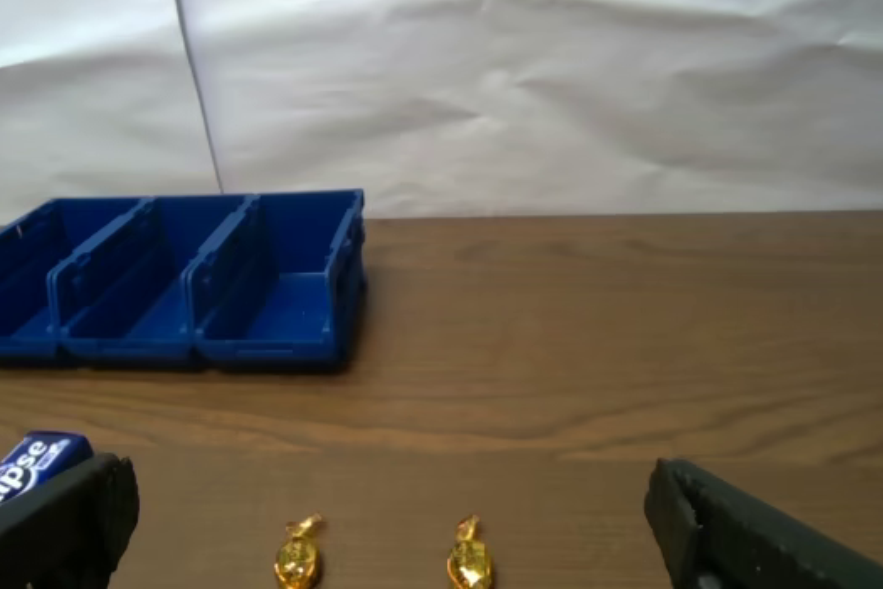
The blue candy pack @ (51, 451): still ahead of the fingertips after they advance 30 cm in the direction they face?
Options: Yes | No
No
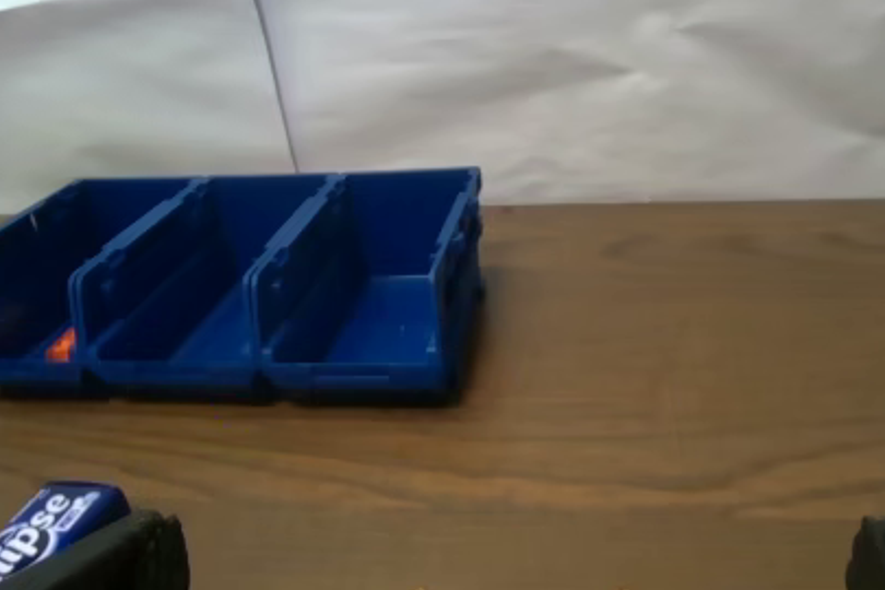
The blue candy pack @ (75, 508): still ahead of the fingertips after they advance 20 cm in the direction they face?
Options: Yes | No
No
